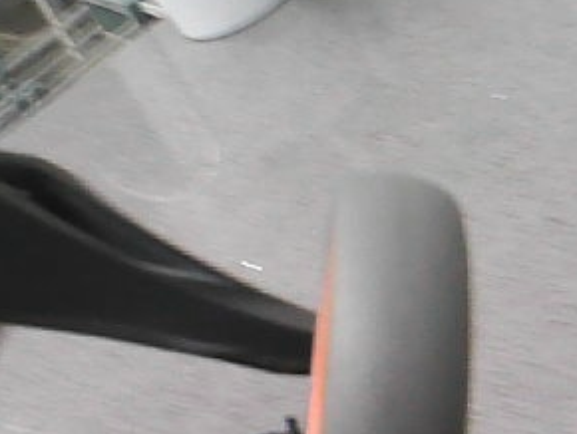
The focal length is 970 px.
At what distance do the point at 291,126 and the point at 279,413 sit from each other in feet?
1.02

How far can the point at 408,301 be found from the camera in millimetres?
70

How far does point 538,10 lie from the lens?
29.14 inches

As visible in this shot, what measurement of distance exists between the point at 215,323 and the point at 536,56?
589mm

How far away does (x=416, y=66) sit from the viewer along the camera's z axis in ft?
2.51

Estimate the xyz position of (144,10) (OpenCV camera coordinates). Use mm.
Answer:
(-171, -245, 1185)

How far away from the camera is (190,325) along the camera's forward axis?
0.487 ft

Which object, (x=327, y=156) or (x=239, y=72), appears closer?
(x=327, y=156)

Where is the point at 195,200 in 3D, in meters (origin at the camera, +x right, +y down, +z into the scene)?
(-0.072, -0.013, 0.771)

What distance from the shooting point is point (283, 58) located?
900 millimetres

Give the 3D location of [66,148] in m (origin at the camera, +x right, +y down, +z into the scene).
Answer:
(-0.218, -0.067, 0.980)

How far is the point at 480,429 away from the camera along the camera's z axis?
459mm

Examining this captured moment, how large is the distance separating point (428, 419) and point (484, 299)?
0.47m

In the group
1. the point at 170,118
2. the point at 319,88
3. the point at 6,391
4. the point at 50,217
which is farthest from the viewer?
the point at 170,118

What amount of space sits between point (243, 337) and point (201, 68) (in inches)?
33.28

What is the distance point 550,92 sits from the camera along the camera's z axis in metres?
0.65

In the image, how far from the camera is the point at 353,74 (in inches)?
31.76

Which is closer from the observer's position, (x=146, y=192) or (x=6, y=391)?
(x=6, y=391)

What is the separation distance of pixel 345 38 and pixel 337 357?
81.8 centimetres

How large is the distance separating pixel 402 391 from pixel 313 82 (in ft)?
2.54

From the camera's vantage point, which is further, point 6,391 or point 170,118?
point 170,118

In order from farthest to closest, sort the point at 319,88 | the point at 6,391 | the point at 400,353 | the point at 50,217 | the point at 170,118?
the point at 170,118, the point at 319,88, the point at 6,391, the point at 50,217, the point at 400,353

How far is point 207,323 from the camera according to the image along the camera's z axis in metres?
0.15
